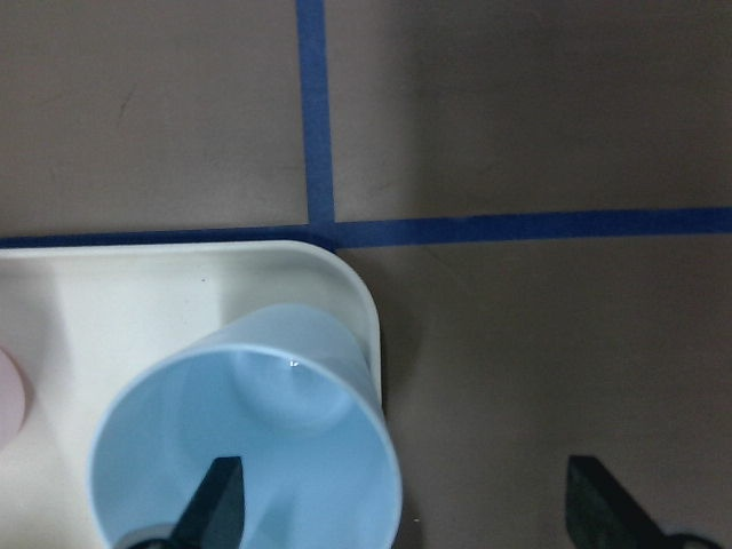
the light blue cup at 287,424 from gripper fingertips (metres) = 0.069
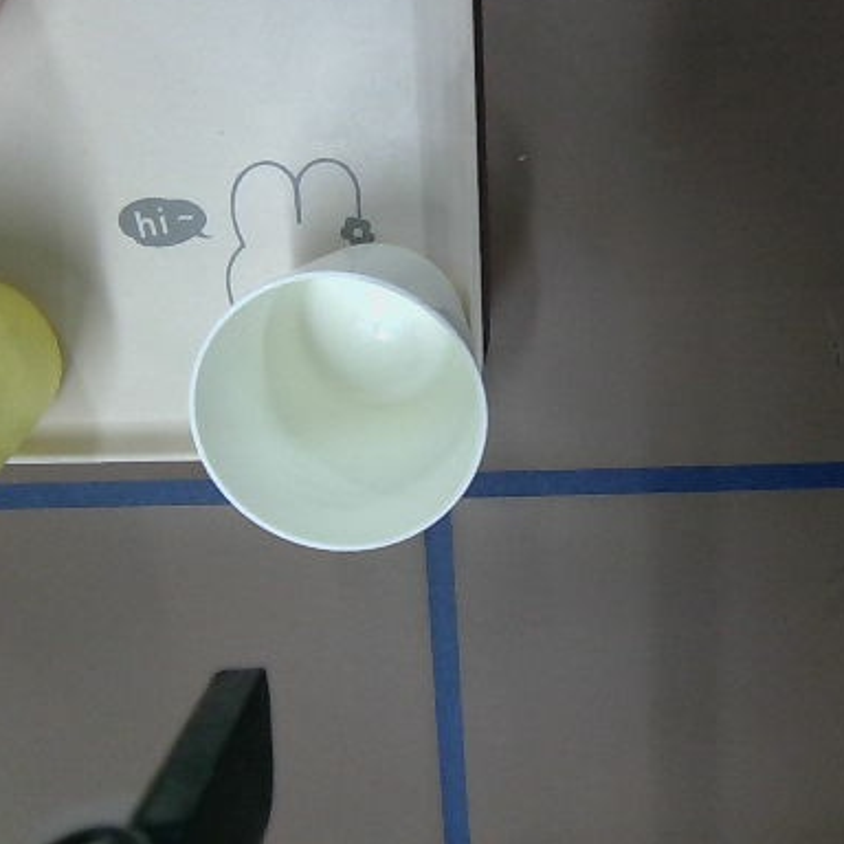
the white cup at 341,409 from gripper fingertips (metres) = 0.195
